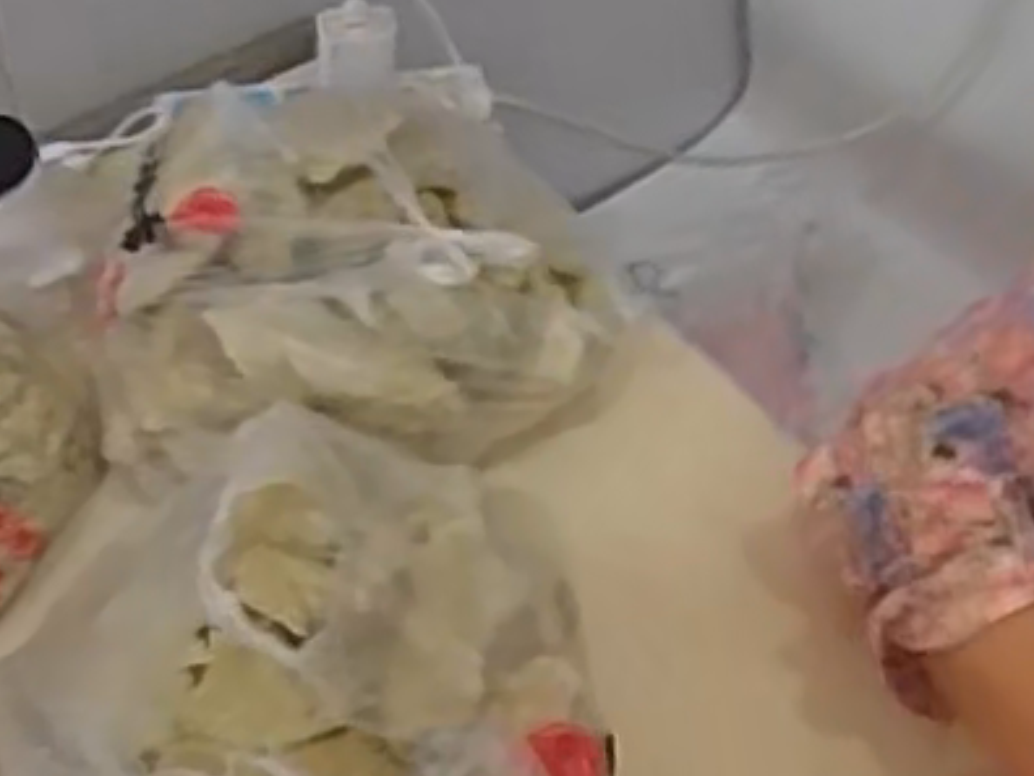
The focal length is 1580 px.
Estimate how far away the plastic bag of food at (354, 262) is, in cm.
79.0
